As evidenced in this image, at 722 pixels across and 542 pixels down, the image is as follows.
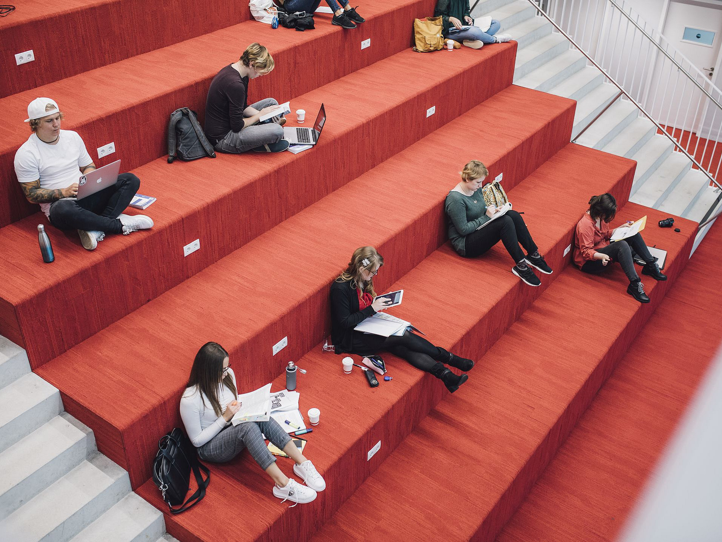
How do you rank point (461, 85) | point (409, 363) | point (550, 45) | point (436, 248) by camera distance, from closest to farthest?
1. point (409, 363)
2. point (436, 248)
3. point (461, 85)
4. point (550, 45)

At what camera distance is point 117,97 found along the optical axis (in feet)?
15.4

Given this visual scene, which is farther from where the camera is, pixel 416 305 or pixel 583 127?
pixel 583 127

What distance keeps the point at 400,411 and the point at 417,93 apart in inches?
124

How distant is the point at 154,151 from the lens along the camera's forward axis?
16.1 feet

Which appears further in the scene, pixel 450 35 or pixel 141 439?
pixel 450 35

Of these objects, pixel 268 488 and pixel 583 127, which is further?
pixel 583 127

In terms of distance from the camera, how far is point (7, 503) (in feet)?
10.6

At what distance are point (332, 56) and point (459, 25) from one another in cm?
183

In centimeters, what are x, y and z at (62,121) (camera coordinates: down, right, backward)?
(-95, -189, -425)

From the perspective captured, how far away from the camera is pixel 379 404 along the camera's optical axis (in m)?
4.13

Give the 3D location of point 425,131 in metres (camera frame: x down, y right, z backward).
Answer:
(-1.35, 0.63, -6.47)

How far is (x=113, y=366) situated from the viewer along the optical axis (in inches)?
147

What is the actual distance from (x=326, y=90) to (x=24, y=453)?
4046 millimetres

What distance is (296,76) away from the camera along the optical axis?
232 inches

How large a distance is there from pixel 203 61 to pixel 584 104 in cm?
477

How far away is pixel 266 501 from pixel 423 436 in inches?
53.4

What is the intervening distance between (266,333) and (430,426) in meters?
1.36

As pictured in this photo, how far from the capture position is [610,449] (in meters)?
4.92

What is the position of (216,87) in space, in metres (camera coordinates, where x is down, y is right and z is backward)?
(-1.31, -1.03, -4.77)

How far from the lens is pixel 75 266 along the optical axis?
375 cm

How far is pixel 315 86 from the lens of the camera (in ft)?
20.3

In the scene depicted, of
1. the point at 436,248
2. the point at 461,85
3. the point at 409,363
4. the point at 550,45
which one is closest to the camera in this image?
the point at 409,363
